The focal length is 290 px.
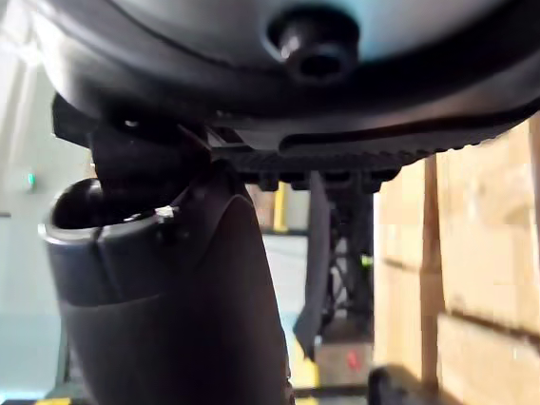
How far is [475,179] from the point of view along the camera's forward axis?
0.29 m

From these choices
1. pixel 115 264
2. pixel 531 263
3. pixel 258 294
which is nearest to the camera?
pixel 115 264

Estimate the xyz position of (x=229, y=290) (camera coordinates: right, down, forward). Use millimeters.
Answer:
(-9, 19, 63)

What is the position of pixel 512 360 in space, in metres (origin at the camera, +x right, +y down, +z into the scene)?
(0.207, 0.135, 0.227)

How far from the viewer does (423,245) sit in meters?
0.34

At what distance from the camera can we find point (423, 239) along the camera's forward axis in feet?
1.13

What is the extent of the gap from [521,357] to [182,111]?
315 mm

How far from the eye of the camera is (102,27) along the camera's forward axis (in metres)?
0.05

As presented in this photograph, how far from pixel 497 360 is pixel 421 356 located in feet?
0.31

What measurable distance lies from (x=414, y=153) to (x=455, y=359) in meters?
0.32

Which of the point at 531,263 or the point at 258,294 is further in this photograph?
the point at 531,263

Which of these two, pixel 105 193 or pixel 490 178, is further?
pixel 490 178

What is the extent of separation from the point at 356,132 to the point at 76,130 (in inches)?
2.43

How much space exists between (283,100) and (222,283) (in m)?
0.04

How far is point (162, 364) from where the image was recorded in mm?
57

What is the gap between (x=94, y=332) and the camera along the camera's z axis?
0.181 feet

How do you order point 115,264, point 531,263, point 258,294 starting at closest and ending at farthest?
point 115,264
point 258,294
point 531,263

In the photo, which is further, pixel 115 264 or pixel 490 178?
pixel 490 178

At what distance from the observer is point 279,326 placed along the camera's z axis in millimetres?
82

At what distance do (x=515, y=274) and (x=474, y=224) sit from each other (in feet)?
0.20

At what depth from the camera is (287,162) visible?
0.08 meters

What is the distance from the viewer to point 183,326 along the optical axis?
0.187 ft

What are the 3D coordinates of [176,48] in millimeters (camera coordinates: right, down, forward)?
(-15, -26, 50)
